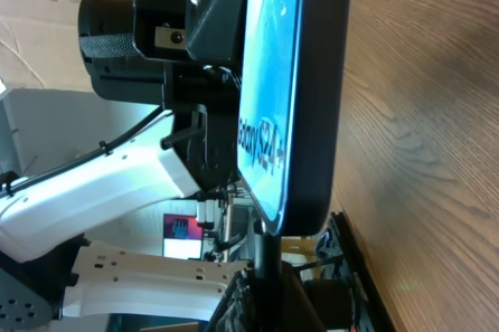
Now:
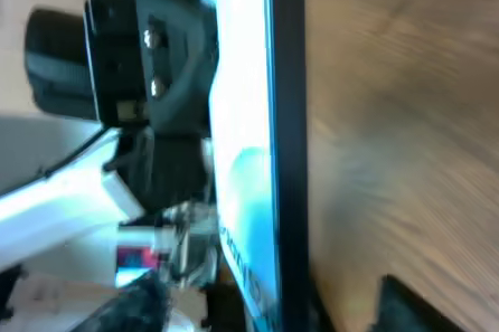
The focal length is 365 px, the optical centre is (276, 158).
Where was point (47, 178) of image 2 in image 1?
[108, 154]
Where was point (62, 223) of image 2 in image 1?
[118, 197]
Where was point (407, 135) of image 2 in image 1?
[478, 111]
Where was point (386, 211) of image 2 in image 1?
[448, 194]
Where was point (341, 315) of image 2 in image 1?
[392, 298]
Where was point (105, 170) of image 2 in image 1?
[163, 146]
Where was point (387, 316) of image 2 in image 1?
on the gripper
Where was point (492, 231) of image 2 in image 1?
out of view
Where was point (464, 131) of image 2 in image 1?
out of view
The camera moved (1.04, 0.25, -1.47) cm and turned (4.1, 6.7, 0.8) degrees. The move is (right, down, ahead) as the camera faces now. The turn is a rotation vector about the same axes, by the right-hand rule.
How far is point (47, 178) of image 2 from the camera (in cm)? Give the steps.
Match in image 1: (108, 154)
Lens distortion: small
Corrected for the turn = (108, 154) rotated by (-4.1, -6.7, -0.8) degrees = (53, 184)
Shift in x = 53 − 47 = 6 px, too small to triangulate
Estimated depth ≈ 29.8 cm
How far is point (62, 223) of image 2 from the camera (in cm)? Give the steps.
Match in image 1: (118, 197)
Lens distortion: small
Corrected for the turn = (118, 197) rotated by (-4.1, -6.7, -0.8) degrees = (63, 230)
Shift in y = 230 − 223 = 7 px, too small to triangulate
Estimated depth ≈ 29.3 cm
